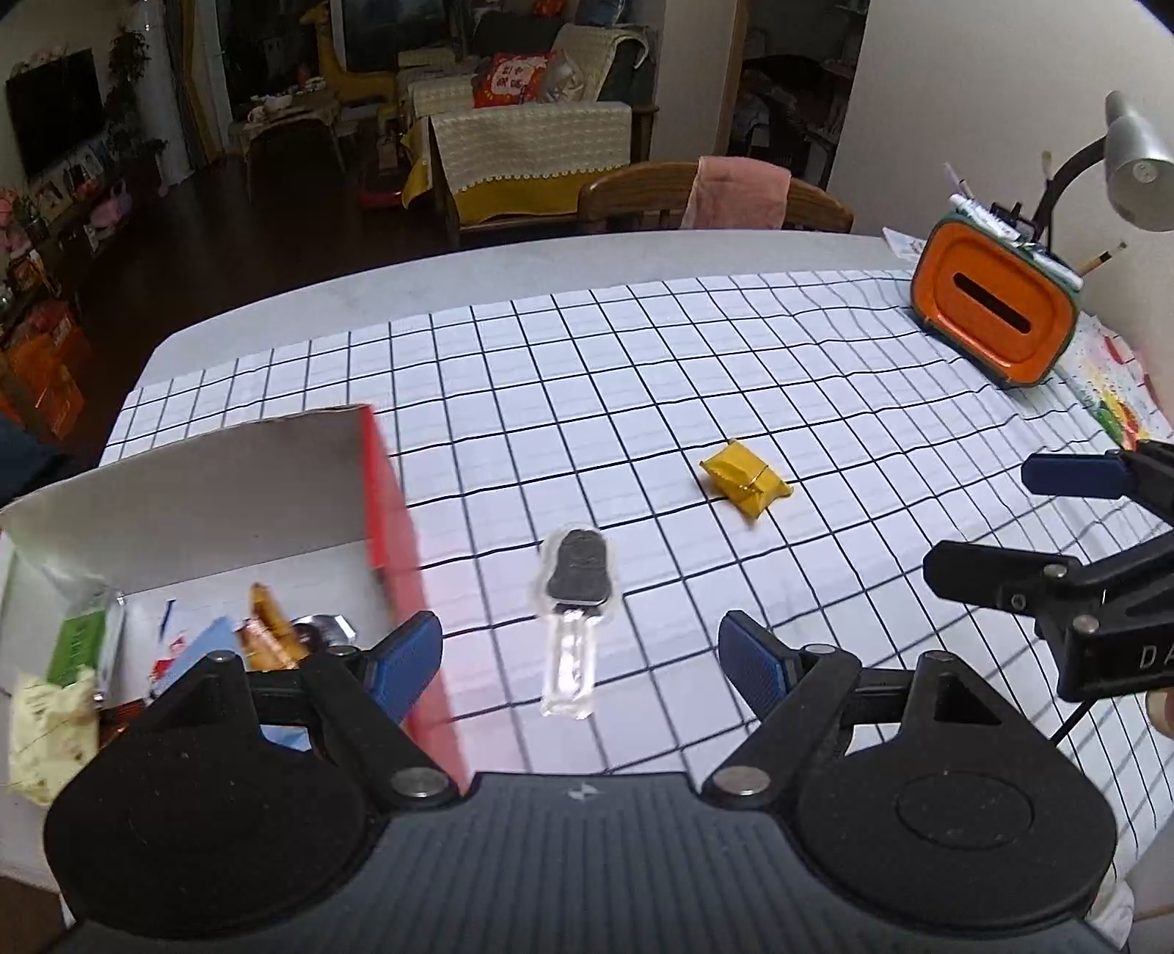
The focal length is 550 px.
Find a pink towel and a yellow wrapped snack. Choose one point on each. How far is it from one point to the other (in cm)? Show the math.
Pink towel: pixel (739, 193), depth: about 71.6 cm
Yellow wrapped snack: pixel (746, 479), depth: about 33.9 cm
Offset across the image: about 45.7 cm
Depth offset = 71.6 - 33.9 = 37.7 cm
Distance = sqrt(offset across the image^2 + depth offset^2) = sqrt(45.7^2 + 37.7^2) = 59.2 cm
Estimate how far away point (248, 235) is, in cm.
214.8
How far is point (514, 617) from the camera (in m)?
0.298
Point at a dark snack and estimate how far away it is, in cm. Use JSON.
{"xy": [577, 587], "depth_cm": 30.3}
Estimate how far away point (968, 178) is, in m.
0.721
